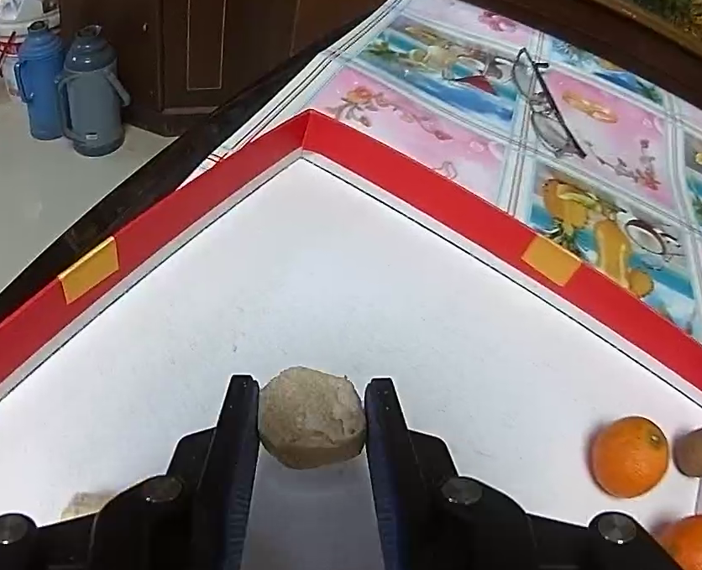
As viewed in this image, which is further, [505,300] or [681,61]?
[681,61]

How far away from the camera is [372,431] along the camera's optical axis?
10.7 centimetres

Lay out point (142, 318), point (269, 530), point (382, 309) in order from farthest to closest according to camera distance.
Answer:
point (382, 309)
point (142, 318)
point (269, 530)

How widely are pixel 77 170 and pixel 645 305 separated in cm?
141.8

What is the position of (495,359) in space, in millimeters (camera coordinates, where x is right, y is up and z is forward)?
(57, -29, 196)

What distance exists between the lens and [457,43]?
40.4 cm

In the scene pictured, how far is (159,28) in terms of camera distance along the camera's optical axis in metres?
1.13

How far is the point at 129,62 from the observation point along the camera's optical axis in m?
1.23

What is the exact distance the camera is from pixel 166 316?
6.84 inches

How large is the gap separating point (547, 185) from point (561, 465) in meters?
0.18

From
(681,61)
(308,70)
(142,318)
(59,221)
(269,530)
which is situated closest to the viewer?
(269,530)

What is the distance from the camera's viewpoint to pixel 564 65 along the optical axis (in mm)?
406

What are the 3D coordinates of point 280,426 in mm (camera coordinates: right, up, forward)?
(-16, -33, 117)

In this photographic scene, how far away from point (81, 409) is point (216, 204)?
3.86 inches

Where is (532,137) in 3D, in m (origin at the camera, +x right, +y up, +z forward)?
(0.128, 0.101, 0.336)

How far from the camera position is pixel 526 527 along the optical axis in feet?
0.23

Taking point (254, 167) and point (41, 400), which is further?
point (254, 167)

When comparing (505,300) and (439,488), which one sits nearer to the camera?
(439,488)

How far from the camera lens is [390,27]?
0.39 meters

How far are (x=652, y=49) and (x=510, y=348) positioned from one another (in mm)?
1074

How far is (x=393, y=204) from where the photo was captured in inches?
9.31

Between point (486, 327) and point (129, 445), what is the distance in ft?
0.46

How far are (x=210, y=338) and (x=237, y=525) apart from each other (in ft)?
0.33
